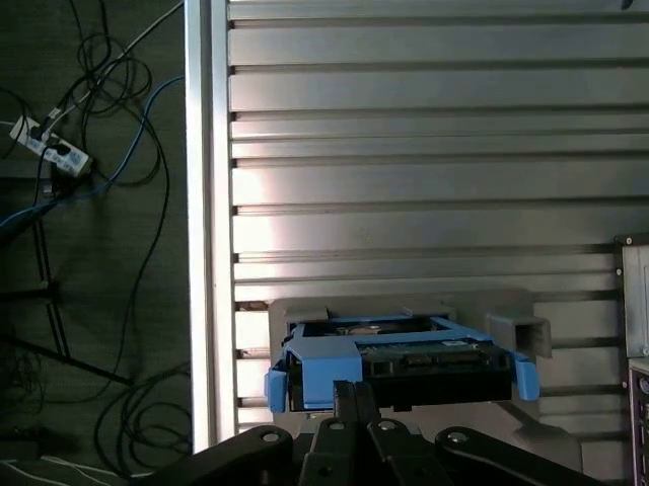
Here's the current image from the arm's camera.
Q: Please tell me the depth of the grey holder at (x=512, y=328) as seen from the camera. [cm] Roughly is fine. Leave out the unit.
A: 29
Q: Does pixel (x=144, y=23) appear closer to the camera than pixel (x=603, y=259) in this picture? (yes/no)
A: No.
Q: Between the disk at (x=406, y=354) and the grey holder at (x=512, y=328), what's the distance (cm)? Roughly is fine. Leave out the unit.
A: 14
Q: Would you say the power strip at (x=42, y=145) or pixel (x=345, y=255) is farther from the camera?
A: power strip at (x=42, y=145)
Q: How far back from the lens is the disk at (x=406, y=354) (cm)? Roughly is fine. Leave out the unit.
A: 18
